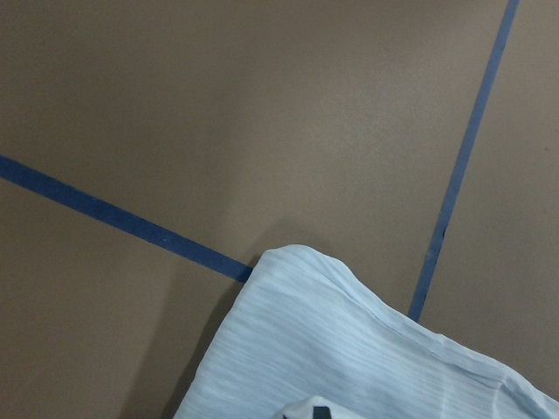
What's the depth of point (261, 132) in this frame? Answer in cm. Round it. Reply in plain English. 24 cm.
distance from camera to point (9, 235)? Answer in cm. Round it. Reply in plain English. 19 cm, roughly.
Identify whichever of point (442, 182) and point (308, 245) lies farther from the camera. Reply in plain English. It's point (442, 182).
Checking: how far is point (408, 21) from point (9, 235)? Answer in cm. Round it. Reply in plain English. Just about 28 cm.
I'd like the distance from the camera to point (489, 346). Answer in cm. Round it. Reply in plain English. It's 28 cm away.
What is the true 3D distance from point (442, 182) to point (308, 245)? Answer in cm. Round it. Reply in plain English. About 11 cm, straight-line.
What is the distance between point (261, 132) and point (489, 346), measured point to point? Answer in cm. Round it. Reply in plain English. That's roughly 22 cm.
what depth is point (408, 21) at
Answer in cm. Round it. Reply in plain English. Looks like 28 cm.
